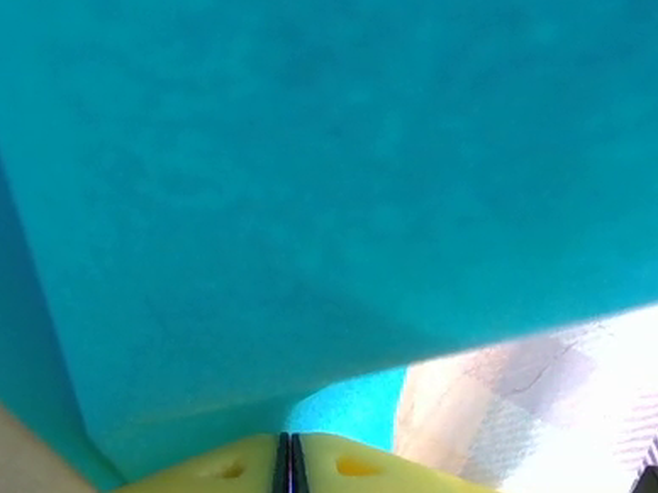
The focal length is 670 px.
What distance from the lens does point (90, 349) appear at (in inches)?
2.44

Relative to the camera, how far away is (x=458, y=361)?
0.142m

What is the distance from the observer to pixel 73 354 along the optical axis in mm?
62

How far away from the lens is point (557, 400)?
0.231m

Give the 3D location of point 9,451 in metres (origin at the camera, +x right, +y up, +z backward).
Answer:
(-0.029, -0.019, -0.060)

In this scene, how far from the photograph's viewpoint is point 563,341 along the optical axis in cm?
20.8

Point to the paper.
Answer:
(343, 109)

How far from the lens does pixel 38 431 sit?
6.1cm

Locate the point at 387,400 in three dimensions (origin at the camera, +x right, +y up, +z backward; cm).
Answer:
(1.0, -2.6, -11.5)

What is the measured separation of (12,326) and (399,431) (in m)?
0.091

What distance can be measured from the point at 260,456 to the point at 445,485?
2.2 centimetres

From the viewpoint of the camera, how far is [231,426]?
8.4 cm

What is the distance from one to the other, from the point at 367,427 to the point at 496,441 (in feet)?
0.293

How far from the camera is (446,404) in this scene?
0.147m
